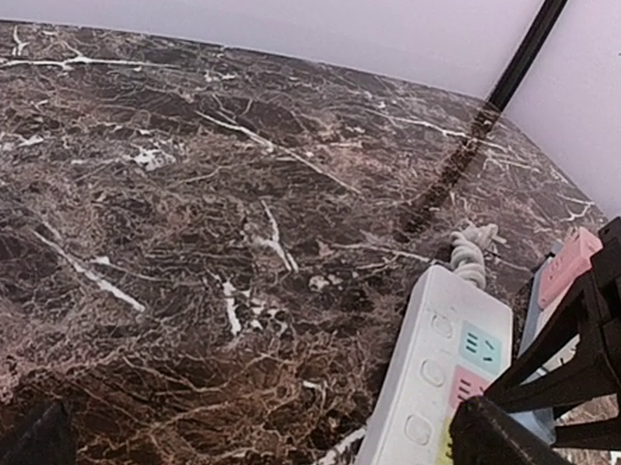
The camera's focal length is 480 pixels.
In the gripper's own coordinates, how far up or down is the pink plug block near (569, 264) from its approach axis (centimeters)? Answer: Down: 11.9 cm
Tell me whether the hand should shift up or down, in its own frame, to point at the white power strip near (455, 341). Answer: Down
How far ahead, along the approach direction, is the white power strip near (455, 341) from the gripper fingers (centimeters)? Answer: About 14.6 cm
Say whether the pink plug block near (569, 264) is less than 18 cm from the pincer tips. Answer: No
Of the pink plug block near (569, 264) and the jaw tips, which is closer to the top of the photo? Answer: The pink plug block near (569, 264)
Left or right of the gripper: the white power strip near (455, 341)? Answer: Right
